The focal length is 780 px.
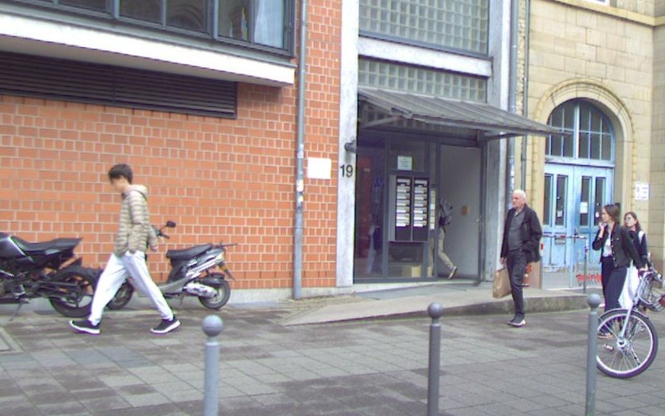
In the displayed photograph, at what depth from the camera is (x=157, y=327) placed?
8.44 meters

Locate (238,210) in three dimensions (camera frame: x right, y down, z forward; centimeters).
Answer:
(-134, 4, 1130)

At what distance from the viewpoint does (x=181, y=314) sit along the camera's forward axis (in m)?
9.57

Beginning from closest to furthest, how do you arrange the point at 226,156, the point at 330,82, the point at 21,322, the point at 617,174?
the point at 21,322
the point at 226,156
the point at 330,82
the point at 617,174

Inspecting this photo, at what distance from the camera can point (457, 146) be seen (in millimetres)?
14982

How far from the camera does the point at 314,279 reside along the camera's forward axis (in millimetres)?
11923

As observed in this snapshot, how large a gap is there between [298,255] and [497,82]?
5.11 metres

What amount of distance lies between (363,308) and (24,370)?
504cm

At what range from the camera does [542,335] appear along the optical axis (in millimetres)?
9435

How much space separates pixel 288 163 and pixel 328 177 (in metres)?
0.74

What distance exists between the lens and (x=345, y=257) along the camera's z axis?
14.8 metres

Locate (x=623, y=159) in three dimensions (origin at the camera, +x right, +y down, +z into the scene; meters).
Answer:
(5.98, -0.97, 15.89)

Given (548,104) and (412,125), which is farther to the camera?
(548,104)

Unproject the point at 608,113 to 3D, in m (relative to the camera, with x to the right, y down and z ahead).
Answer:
(5.66, -1.85, 15.89)

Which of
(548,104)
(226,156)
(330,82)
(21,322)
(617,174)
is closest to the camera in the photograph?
(21,322)

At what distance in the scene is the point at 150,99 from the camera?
10655mm

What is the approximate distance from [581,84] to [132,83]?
8809 millimetres

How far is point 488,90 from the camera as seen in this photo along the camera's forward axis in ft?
46.6

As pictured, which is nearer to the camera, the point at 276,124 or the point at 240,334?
the point at 240,334

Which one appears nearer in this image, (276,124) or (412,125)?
(276,124)

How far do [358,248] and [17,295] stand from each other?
729 centimetres

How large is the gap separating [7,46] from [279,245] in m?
4.44

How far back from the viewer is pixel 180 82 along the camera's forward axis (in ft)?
35.6
